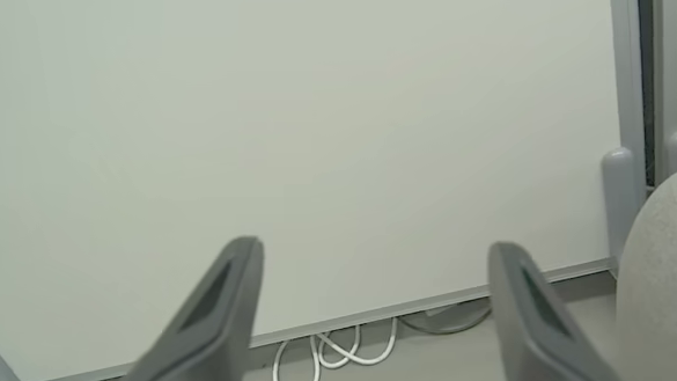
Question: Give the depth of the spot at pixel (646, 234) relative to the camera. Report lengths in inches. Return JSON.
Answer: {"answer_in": 16.5}

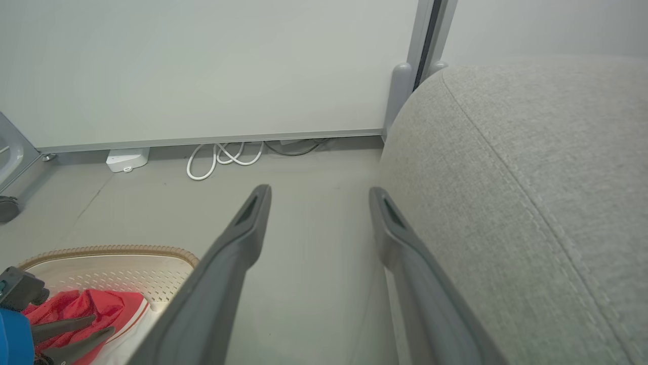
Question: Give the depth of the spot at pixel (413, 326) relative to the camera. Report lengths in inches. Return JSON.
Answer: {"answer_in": 2.5}

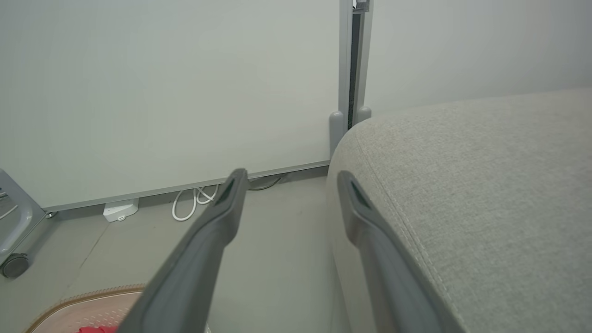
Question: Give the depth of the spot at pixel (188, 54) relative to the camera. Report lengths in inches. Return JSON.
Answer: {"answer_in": 18.9}

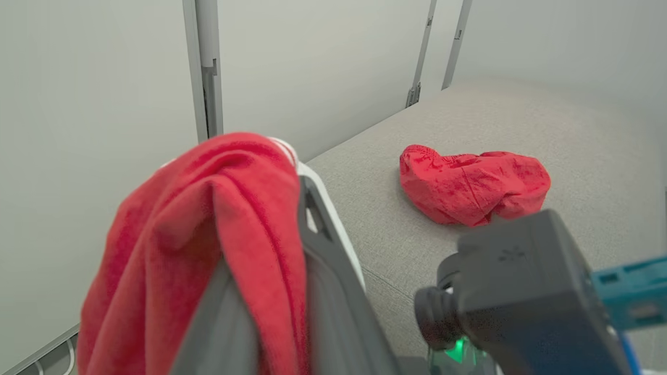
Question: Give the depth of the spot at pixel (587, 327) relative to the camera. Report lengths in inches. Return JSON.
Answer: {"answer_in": 2.9}

